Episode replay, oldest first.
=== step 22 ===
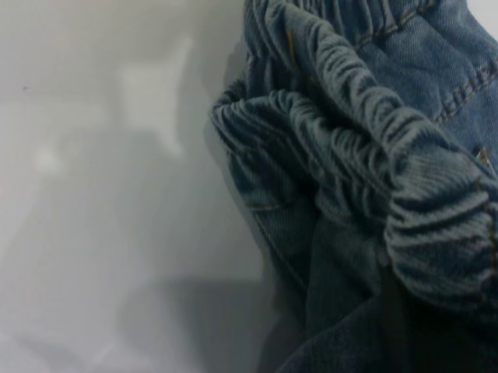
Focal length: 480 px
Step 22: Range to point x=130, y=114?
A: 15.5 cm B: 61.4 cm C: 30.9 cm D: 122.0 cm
A: 15.5 cm

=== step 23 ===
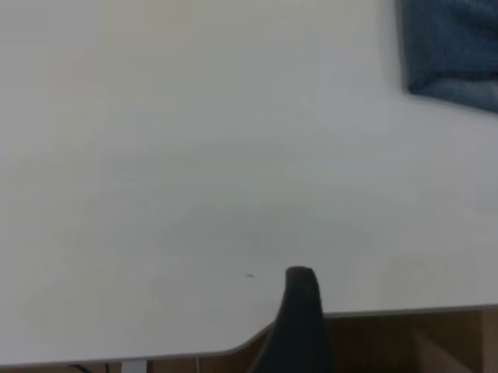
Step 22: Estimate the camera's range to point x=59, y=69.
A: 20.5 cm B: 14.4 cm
B: 14.4 cm

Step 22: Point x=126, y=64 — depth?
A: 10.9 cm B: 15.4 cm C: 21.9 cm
B: 15.4 cm

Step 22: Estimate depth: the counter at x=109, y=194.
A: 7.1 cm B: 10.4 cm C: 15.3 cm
C: 15.3 cm

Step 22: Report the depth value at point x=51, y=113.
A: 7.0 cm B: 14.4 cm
B: 14.4 cm

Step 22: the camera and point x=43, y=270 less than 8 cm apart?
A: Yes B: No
B: No

